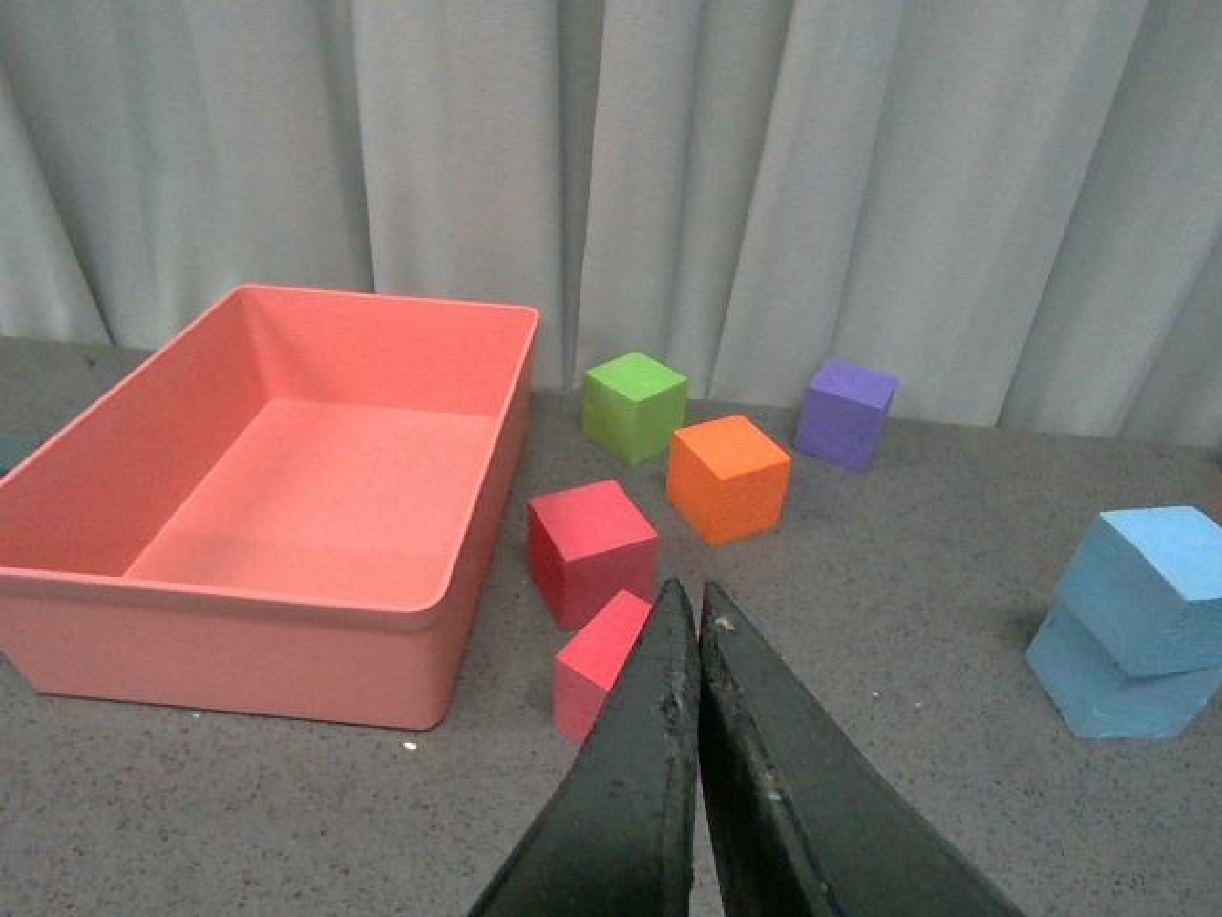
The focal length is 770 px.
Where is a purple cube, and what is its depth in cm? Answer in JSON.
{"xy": [846, 405], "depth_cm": 60.3}
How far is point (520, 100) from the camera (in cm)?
56.8
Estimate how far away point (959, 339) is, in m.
0.647
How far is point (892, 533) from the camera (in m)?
0.558
